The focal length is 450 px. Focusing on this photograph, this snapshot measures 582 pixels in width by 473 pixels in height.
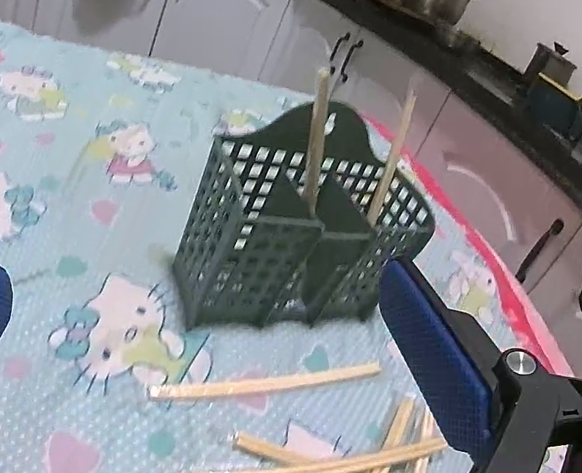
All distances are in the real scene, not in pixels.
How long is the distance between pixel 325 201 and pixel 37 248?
0.751 feet

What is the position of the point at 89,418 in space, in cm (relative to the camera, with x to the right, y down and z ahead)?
(-10.9, 11.2, 23.1)

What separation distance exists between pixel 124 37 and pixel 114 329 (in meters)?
1.294

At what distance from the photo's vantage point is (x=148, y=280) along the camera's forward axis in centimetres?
33.3

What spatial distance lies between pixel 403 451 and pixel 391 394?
0.227 feet

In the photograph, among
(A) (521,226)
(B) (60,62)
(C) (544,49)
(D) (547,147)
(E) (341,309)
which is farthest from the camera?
(C) (544,49)

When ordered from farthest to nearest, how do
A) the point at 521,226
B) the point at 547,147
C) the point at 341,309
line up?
the point at 521,226, the point at 547,147, the point at 341,309

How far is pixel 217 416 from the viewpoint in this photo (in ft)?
0.902

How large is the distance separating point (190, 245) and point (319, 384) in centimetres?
14.4

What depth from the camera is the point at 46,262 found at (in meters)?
0.295

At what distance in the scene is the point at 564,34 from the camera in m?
1.086

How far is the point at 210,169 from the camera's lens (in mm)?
304

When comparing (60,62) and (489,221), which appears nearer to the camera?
(60,62)

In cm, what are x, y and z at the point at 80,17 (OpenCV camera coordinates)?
(-64.6, -67.8, 118.2)

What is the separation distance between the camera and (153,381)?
27.2cm

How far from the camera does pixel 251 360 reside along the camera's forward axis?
12.70 inches

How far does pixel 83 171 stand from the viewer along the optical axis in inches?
15.34

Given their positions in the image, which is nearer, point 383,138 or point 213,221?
point 213,221

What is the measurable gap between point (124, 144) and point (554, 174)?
2.088 feet

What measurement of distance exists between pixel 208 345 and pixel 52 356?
0.109 metres

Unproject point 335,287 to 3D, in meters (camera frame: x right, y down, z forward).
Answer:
(0.036, 0.041, 0.357)

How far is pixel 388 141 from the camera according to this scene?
2.624ft

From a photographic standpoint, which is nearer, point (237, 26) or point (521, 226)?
point (521, 226)
